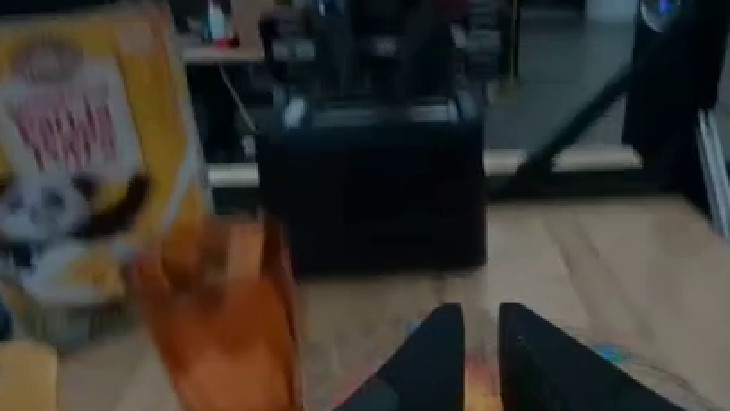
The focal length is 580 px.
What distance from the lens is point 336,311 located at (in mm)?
550

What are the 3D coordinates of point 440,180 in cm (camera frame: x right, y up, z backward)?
(7.3, 2.4, -55.6)

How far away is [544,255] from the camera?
612 mm

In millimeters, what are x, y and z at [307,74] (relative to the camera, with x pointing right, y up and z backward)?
(-43, 101, -463)

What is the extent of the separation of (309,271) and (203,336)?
26.7 cm

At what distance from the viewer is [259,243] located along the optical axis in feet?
1.153

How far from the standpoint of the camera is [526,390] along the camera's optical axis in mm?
81

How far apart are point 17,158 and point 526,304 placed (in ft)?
1.420

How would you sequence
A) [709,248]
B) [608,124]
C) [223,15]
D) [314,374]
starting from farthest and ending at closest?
[223,15] > [608,124] > [709,248] > [314,374]

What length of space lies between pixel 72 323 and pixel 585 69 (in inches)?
199.19

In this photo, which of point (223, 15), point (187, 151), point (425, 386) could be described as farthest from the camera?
point (223, 15)

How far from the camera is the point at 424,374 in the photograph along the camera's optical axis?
7.4cm

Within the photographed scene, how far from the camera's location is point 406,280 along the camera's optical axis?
1.933 feet

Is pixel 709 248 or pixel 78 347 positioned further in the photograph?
pixel 709 248

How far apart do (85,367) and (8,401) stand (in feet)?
0.334

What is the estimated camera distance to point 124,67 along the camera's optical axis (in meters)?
0.474

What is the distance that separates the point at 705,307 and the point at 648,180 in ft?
0.905

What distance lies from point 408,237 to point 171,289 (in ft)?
0.967

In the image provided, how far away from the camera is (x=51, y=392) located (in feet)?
1.260

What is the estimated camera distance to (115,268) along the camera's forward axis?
529 mm

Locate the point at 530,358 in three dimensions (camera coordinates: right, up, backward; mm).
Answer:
(23, -21, -79)

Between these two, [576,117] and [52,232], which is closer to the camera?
[52,232]

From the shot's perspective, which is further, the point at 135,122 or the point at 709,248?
the point at 709,248
